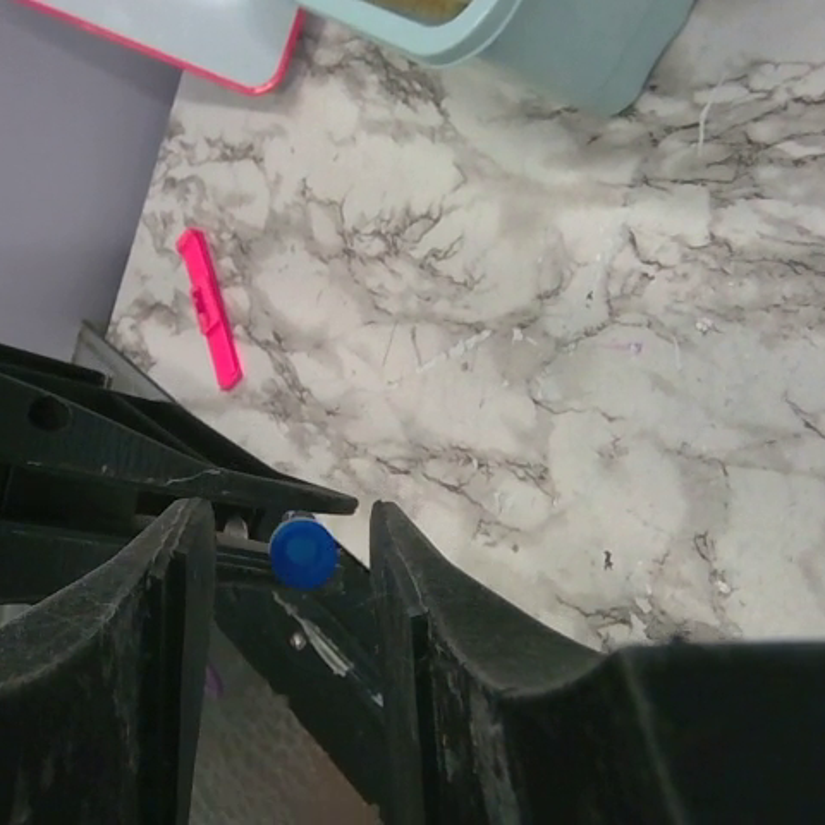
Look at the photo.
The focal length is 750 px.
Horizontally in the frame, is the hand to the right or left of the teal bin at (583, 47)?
left
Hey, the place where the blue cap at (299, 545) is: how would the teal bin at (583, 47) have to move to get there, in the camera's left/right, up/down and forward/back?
4.7 in to the left, 7.4 in down, 6.9 in back
